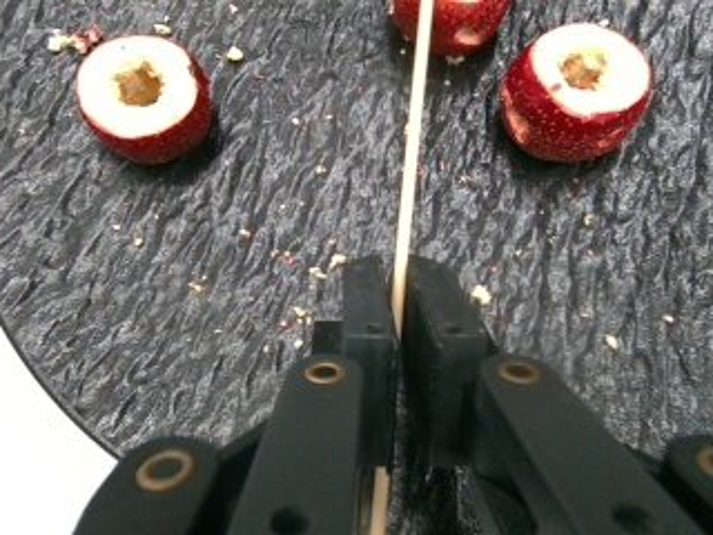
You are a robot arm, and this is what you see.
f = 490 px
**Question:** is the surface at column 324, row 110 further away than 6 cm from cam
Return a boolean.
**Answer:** true

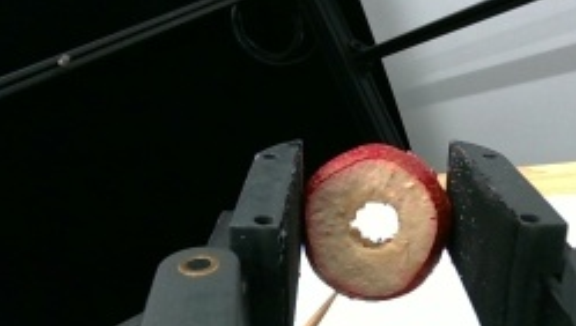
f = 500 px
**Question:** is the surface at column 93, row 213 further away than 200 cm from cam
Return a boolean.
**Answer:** false

